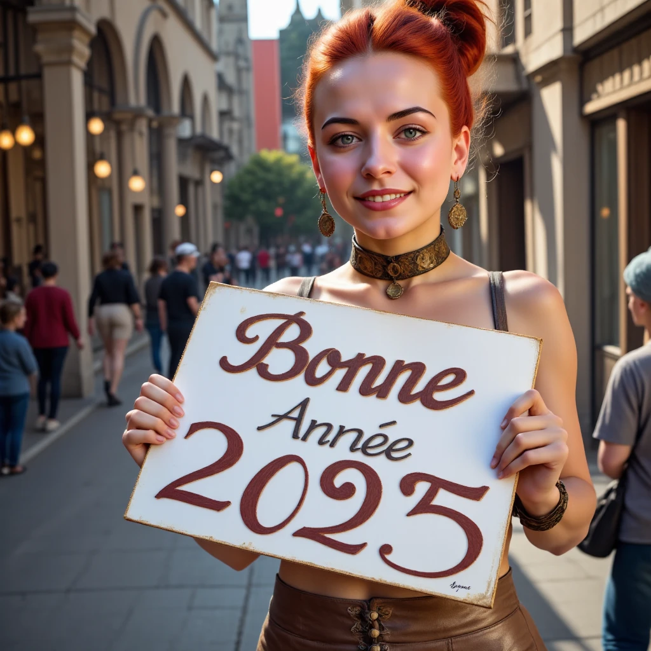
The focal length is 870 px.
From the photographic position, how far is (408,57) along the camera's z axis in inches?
73.4

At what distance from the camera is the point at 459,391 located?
178 cm

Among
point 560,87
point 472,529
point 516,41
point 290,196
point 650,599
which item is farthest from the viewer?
point 290,196

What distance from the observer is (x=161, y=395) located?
1860 millimetres

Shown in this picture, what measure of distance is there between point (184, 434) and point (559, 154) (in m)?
7.47

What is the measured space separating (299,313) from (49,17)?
11078 mm

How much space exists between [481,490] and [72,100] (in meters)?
11.5

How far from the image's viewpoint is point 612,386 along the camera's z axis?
3.43m

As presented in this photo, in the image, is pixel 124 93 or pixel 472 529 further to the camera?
pixel 124 93

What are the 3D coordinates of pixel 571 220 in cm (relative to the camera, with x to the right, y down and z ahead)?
(243, -103, 854)

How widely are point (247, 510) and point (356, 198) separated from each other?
708 millimetres

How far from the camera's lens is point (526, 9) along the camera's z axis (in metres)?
9.88

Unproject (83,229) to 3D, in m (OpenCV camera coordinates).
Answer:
(-3.44, -1.37, 12.31)

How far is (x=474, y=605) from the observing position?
175 centimetres

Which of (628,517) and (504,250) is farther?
(504,250)

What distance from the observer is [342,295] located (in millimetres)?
2125

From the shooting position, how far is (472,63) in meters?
2.03

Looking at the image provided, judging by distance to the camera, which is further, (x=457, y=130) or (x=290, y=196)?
(x=290, y=196)

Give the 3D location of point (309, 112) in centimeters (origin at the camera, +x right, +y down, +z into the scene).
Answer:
(-4, -50, 202)

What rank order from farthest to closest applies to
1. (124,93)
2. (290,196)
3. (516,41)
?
(290,196) > (124,93) > (516,41)

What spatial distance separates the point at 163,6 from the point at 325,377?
2350 cm

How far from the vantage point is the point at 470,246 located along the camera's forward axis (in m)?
14.0

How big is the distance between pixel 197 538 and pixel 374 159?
872mm
